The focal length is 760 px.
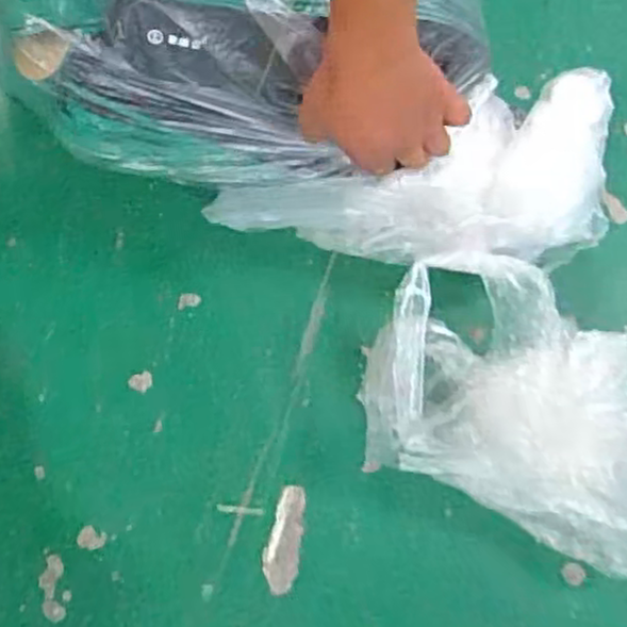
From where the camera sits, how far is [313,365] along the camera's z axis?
65.4 centimetres

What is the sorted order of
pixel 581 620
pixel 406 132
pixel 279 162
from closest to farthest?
pixel 406 132 → pixel 279 162 → pixel 581 620

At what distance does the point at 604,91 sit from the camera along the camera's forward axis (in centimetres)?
57.8

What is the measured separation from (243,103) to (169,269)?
0.610ft

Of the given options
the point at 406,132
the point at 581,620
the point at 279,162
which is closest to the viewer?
the point at 406,132

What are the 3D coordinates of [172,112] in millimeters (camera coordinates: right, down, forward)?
(-101, -146, 534)

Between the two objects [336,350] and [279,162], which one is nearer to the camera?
[279,162]

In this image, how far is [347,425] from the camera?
0.647m

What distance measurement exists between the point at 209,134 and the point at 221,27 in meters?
0.096

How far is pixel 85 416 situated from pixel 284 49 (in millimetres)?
329

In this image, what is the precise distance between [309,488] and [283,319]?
0.131m

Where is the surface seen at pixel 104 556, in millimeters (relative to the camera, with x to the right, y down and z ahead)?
(-158, 178, 591)

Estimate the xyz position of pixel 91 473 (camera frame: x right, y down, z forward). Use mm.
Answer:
(-175, 122, 604)

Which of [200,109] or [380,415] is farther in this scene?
[380,415]

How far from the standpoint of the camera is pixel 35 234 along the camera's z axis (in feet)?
2.182

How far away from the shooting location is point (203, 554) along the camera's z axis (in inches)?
23.71

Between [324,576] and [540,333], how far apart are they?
238mm

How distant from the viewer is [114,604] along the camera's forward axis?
58.4cm

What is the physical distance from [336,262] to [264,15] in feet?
0.806

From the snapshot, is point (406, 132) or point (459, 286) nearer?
point (406, 132)

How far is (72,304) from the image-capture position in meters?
0.645

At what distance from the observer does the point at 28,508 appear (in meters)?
0.592

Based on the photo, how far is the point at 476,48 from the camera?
1.833 ft
